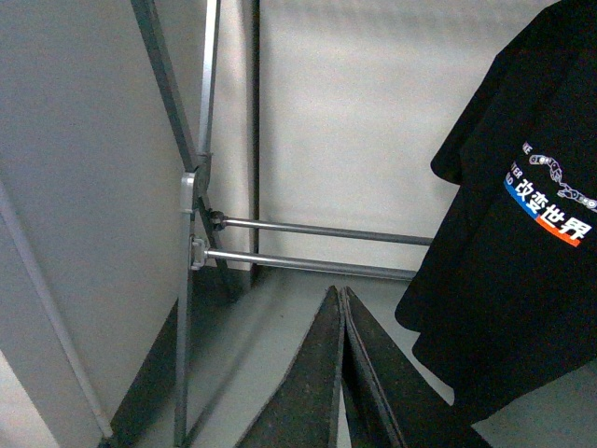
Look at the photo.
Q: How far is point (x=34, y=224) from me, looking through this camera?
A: Roughly 61.9 centimeters from the viewpoint.
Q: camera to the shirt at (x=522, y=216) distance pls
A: The camera is 58.7 centimeters from the shirt at (x=522, y=216).
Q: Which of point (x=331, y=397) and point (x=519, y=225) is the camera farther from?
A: Point (x=519, y=225).
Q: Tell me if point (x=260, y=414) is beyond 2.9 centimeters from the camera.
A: yes
